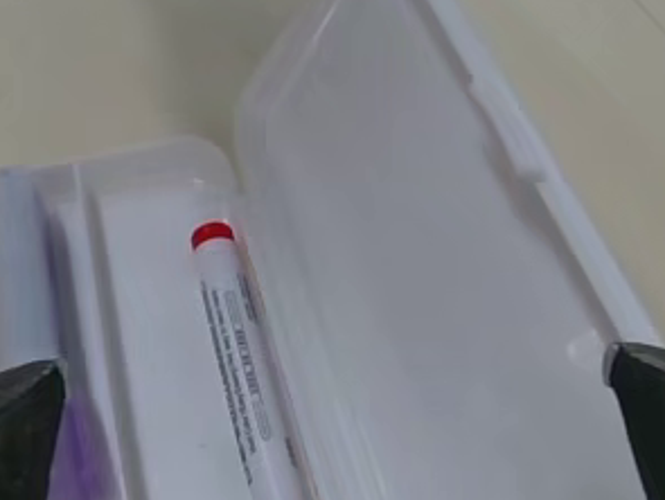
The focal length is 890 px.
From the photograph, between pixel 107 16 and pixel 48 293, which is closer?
pixel 48 293

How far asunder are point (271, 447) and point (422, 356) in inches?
1.91

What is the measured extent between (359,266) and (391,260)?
1.4cm

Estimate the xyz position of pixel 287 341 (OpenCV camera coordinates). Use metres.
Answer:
(-0.013, 0.026, 0.255)

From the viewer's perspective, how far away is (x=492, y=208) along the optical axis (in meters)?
0.192

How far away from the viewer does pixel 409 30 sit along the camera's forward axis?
0.226 metres

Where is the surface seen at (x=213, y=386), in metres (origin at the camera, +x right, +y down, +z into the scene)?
(-0.034, 0.039, 0.253)

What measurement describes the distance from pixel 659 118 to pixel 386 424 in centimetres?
18.2

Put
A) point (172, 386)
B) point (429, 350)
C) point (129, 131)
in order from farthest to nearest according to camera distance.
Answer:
point (129, 131) > point (172, 386) > point (429, 350)

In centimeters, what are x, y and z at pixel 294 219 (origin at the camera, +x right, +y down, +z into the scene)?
(-1.2, -0.9, 26.5)

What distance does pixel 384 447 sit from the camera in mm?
216

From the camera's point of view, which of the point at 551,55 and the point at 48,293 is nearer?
the point at 48,293

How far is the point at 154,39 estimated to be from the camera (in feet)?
1.181

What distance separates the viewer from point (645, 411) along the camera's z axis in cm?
9.7

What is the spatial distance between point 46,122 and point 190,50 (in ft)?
0.213

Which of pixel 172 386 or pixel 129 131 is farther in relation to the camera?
pixel 129 131

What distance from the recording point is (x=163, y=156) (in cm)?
31.4

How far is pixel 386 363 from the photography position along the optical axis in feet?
0.718

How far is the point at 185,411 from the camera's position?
0.247 meters

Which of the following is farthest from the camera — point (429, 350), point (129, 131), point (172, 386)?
point (129, 131)

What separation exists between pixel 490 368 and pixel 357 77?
0.095 m

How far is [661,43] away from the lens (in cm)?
36.0

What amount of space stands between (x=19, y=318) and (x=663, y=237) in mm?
208
